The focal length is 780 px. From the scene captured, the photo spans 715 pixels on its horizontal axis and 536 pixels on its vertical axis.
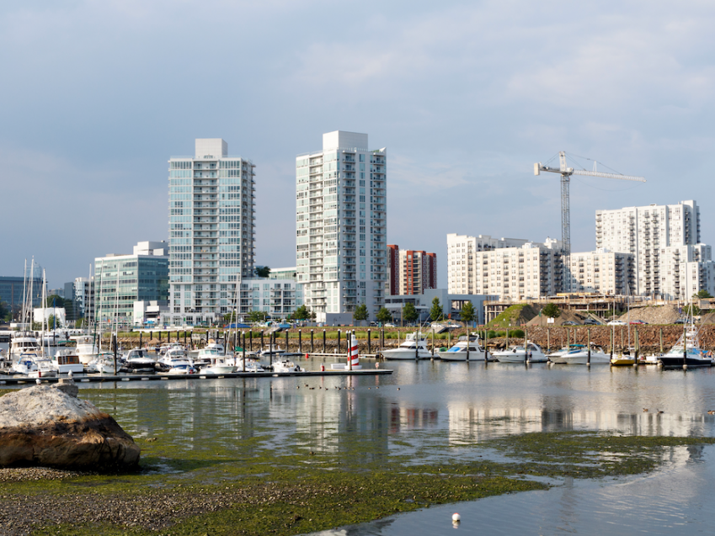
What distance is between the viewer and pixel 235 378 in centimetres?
7993

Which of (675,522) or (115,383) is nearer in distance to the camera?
(675,522)

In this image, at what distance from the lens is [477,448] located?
31533 mm

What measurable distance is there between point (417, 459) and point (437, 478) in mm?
3892

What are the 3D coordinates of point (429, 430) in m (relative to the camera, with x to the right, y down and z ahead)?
(3.50, 7.96, 38.00)

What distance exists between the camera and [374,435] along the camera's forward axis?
3597 centimetres

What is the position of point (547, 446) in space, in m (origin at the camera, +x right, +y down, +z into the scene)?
(7.83, 7.35, 31.93)

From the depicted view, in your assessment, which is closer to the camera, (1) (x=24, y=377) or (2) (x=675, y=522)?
(2) (x=675, y=522)

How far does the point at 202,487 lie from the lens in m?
22.1

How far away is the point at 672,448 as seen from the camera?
31506mm

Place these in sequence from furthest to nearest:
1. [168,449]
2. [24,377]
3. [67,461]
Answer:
1. [24,377]
2. [168,449]
3. [67,461]

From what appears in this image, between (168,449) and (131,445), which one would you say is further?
(168,449)

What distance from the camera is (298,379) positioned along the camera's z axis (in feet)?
254

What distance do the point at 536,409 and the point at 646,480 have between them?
2487 centimetres

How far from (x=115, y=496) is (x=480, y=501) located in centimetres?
977

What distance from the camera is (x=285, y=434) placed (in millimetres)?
35872

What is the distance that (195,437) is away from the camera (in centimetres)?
3453

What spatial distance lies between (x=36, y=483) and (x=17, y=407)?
9.50ft

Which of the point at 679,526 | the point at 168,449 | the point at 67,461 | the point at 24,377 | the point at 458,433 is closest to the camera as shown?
the point at 679,526

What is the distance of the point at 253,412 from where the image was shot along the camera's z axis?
46245mm

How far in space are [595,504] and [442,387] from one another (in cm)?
4987

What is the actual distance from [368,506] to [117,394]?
4343 cm

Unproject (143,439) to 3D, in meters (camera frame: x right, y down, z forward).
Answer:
(-9.08, 7.29, 32.93)
